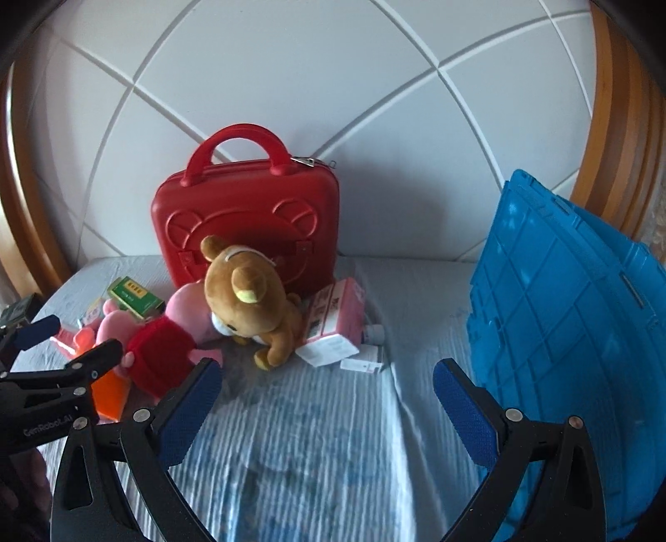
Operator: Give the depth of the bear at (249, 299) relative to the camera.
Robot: Roughly 25.1 cm.
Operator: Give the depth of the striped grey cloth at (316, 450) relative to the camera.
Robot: Roughly 27.9 cm.
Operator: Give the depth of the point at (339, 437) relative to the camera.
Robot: Roughly 29.4 cm.
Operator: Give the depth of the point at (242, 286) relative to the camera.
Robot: Roughly 24.1 cm.
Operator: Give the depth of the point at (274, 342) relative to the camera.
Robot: Roughly 33.1 cm.
